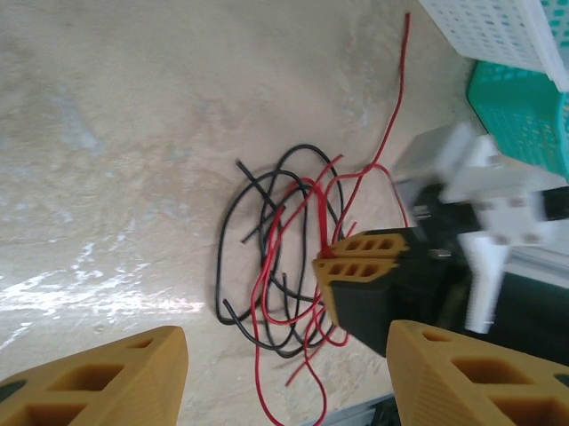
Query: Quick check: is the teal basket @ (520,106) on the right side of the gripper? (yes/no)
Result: Yes
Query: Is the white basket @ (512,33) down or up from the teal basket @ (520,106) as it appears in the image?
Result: Up
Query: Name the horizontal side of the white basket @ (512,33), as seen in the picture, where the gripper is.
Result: Left
